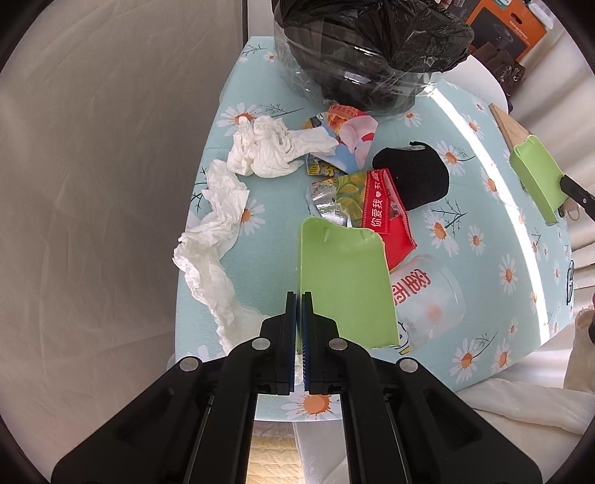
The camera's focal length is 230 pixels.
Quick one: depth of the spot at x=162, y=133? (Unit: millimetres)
434 millimetres

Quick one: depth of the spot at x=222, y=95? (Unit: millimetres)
261 millimetres

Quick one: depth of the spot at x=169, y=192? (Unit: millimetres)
527 millimetres

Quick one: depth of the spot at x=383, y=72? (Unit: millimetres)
167 millimetres

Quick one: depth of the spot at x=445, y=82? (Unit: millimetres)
342 millimetres

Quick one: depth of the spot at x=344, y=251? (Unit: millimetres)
159 millimetres

